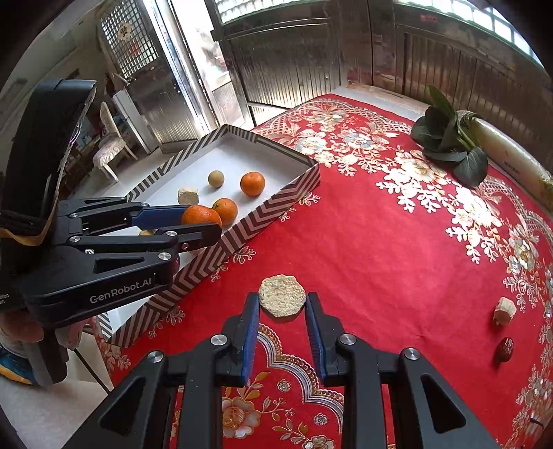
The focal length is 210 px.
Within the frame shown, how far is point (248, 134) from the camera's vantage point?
312 millimetres

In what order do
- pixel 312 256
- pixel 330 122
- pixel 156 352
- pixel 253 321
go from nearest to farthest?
pixel 156 352
pixel 253 321
pixel 312 256
pixel 330 122

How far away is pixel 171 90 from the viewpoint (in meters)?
1.315

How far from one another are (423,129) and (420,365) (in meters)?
0.392

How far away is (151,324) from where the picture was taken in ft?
0.656

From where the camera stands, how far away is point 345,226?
0.741ft

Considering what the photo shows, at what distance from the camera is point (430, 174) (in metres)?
0.237

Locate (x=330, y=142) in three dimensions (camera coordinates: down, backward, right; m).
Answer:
(-0.167, -0.309, 0.086)

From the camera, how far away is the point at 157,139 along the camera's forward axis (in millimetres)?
1998

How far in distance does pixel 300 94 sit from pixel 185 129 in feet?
4.990

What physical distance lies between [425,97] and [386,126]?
28.9 centimetres

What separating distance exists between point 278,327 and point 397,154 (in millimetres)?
293

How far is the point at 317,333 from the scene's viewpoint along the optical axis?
0.282 feet

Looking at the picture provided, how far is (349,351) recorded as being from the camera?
0.070 metres

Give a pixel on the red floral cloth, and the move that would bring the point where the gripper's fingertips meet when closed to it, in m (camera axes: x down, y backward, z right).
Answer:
[380,249], offset (-0.033, -0.074, 0.105)

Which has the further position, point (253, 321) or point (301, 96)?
point (301, 96)

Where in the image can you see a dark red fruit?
(505, 349)

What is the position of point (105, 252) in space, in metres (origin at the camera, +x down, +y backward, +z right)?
(0.004, -0.087, -0.093)
